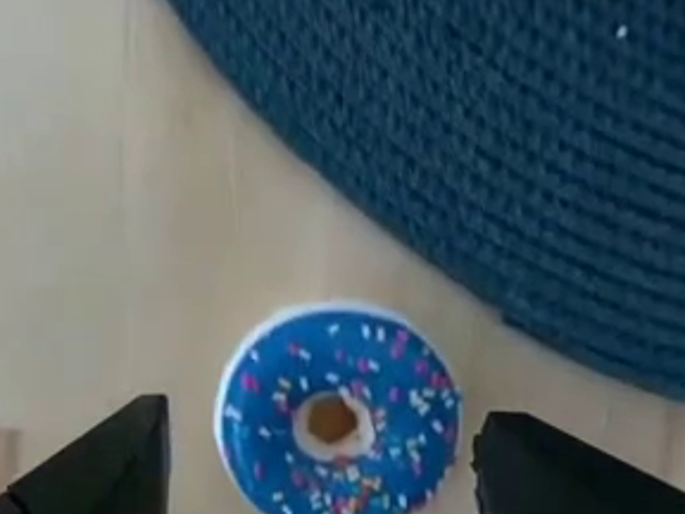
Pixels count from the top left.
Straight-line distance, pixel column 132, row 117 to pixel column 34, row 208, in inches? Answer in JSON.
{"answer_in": 1.1}
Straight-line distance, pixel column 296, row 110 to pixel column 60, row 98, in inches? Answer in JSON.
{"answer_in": 1.9}
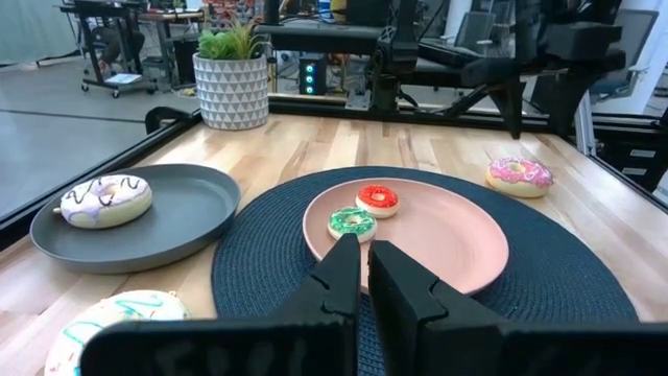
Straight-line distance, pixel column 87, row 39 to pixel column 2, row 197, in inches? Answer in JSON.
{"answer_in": 94.7}
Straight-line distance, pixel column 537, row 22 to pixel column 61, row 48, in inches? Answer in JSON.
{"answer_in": 239.1}
